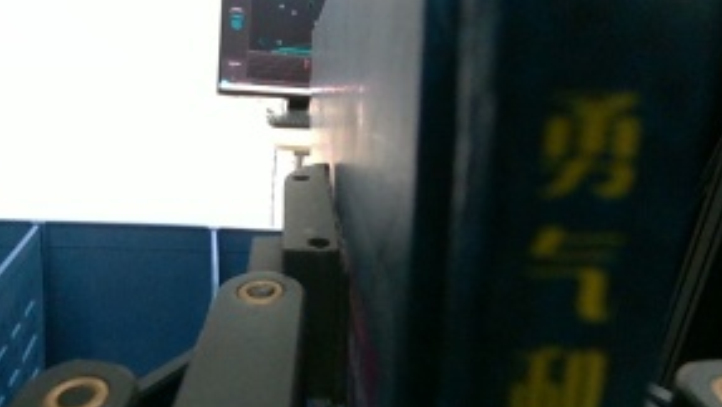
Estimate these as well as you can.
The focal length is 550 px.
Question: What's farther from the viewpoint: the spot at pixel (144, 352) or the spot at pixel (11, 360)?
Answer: spot at pixel (144, 352)

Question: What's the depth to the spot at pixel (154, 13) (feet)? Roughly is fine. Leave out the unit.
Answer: 5

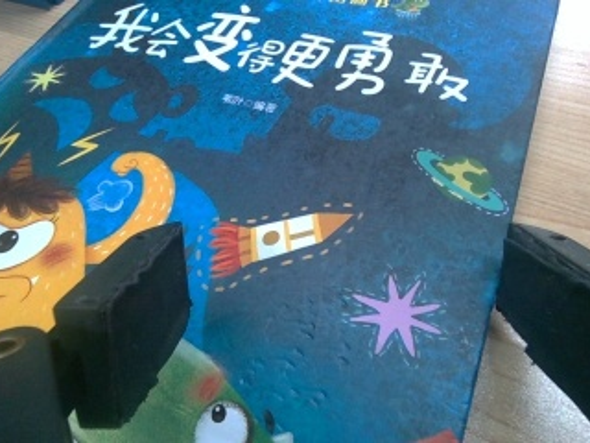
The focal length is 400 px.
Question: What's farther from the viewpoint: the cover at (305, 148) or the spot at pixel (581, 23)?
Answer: spot at pixel (581, 23)

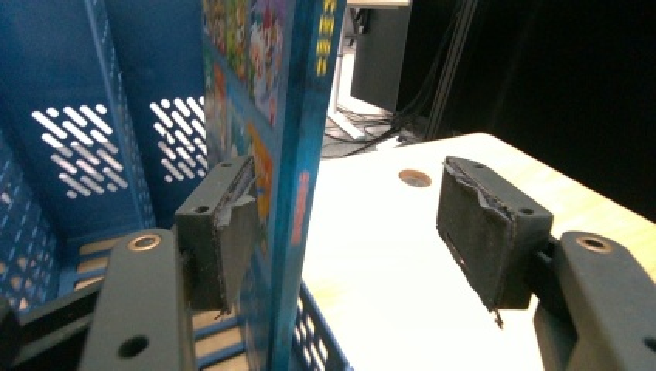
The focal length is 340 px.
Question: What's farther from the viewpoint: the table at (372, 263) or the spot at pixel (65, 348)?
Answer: table at (372, 263)

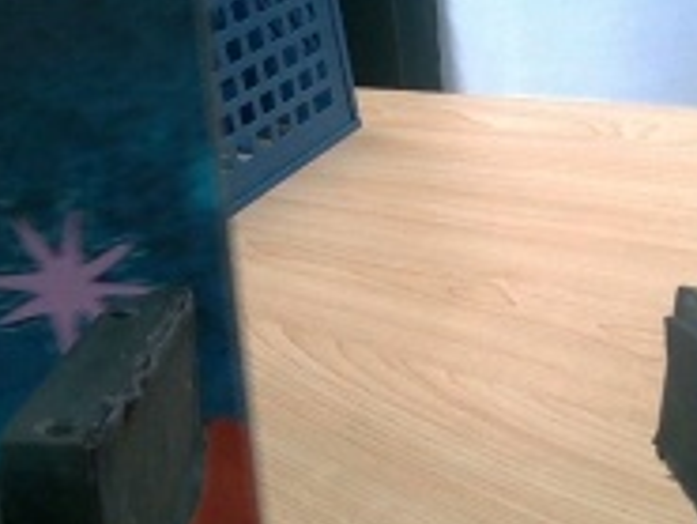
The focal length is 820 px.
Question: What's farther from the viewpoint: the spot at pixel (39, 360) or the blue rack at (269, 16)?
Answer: blue rack at (269, 16)

